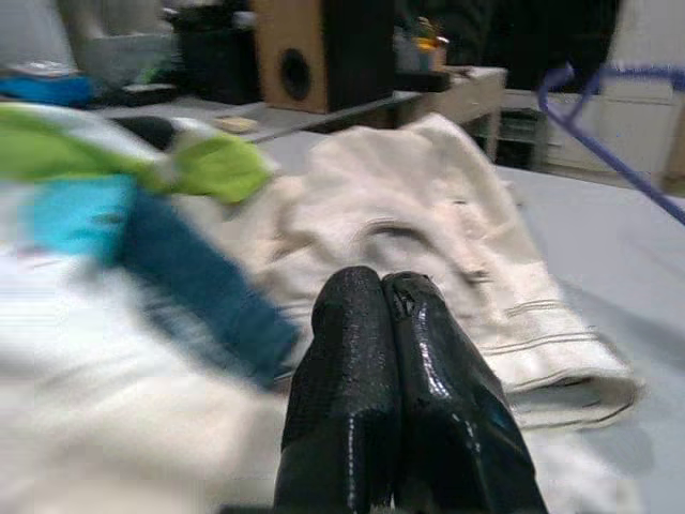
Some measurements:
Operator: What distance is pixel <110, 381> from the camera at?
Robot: It's roughly 15.3 cm from the lens.
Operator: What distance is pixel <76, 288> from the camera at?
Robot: It's roughly 19.1 cm from the lens.
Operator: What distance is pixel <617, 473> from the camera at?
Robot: It's roughly 21.5 cm from the lens.
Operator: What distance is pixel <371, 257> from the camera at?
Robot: It's roughly 26.6 cm from the lens.
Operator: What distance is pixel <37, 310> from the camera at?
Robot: It's roughly 16.9 cm from the lens.
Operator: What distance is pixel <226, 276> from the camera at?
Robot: It's roughly 25.0 cm from the lens.
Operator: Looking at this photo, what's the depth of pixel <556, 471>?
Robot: Its depth is about 18.5 cm.
